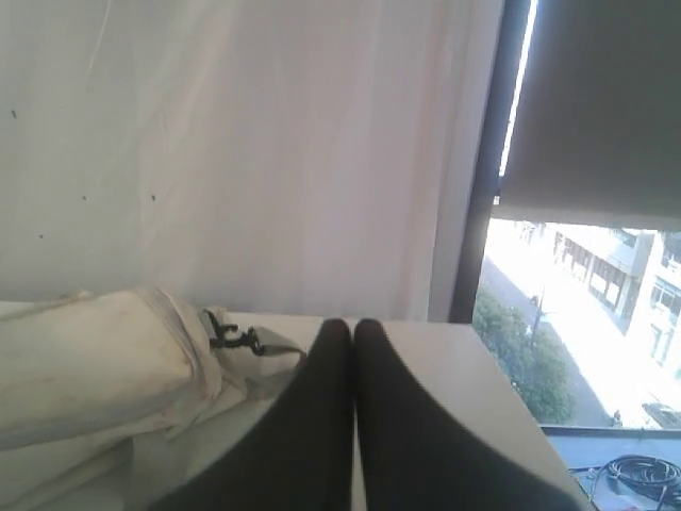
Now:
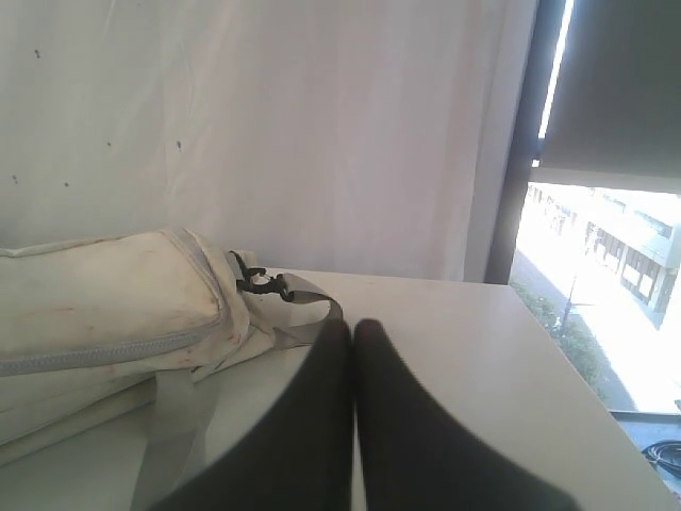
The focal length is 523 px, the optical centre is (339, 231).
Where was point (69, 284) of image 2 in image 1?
[48, 351]
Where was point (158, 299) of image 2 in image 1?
[133, 364]
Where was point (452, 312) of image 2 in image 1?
[416, 353]
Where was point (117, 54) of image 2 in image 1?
[91, 113]
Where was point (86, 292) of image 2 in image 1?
[65, 359]
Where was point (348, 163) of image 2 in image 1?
[316, 210]
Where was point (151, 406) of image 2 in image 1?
[128, 466]
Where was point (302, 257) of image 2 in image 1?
[274, 299]
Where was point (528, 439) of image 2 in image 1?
hidden
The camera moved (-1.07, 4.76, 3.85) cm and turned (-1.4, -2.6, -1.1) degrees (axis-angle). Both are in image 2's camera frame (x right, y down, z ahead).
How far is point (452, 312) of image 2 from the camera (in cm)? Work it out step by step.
Same point in image 1: (416, 353)
Lens distortion: small
With the camera's turn undone = (416, 353) rotated by (1.4, 2.6, 1.1) degrees = (438, 342)
Disparity in y = 342 - 312 = 30 px
Pixels from centre = 342 - 231 = 111 px
Depth = (focal length * move down - pixels from centre * move ahead) / disparity = (523 * 4.76 - 111 * 3.85) / 30 = (2489.48 - 427.35) / 30 = 2062.13 / 30 = 68.7 cm
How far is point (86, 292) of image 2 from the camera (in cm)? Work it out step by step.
Same point in image 1: (65, 359)
Lens distortion: small
With the camera's turn undone = (65, 359) rotated by (1.4, 2.6, 1.1) degrees = (94, 338)
Disparity in y = 338 - 292 = 46 px
Pixels from centre = 338 - 231 = 107 px
Depth = (focal length * move down - pixels from centre * move ahead) / disparity = (523 * 4.76 - 107 * 3.85) / 46 = (2489.48 - 411.95) / 46 = 2077.53 / 46 = 45.2 cm
